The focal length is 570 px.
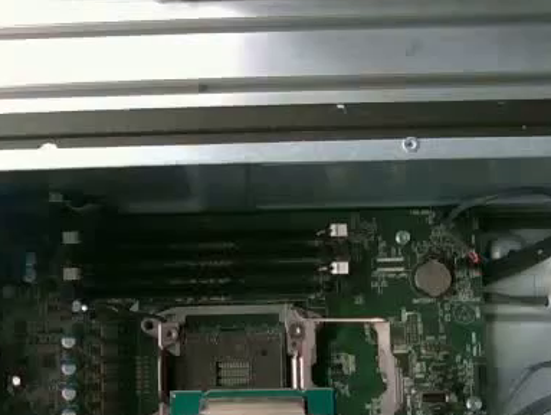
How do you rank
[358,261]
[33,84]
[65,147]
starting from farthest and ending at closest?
1. [33,84]
2. [358,261]
3. [65,147]

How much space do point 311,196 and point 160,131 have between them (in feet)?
0.424

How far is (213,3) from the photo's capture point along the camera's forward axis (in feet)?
1.230

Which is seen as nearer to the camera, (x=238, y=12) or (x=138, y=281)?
(x=138, y=281)

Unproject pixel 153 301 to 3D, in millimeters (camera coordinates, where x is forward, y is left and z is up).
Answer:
(318, 70, -54)

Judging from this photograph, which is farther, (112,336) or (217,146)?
(112,336)

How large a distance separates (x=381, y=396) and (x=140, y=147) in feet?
0.699

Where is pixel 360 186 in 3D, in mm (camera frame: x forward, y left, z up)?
(279, -40, 9)

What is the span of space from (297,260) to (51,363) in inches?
5.98

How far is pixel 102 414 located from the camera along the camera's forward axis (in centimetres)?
30.1

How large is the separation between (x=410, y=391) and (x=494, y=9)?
0.244 m

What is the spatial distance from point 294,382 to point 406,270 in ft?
0.297

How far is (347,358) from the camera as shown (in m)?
0.322

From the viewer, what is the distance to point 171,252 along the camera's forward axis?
32.3 centimetres

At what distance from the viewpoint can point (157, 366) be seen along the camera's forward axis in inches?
12.26

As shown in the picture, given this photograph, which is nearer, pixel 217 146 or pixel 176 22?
pixel 217 146

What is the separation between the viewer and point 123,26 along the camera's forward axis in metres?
0.369

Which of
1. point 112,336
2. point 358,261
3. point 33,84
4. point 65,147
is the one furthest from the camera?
point 33,84

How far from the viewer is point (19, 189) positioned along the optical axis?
0.263 m

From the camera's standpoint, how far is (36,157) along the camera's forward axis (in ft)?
0.585

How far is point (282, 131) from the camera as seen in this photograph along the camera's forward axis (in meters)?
0.186

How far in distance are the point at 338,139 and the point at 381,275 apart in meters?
0.162

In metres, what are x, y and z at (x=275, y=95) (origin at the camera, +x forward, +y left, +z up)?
(0.367, 0.001, 0.069)
